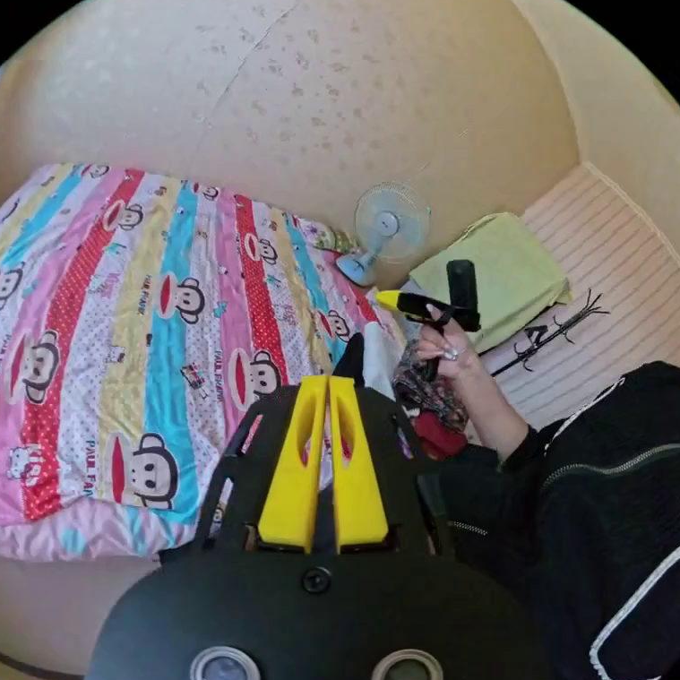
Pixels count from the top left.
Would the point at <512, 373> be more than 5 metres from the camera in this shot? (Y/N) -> N
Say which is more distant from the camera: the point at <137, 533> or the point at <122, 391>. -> point at <122, 391>
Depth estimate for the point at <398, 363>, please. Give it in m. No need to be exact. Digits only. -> 1.0
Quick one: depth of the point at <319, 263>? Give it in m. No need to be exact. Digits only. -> 1.5
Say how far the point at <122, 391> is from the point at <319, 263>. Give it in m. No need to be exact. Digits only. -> 1.2
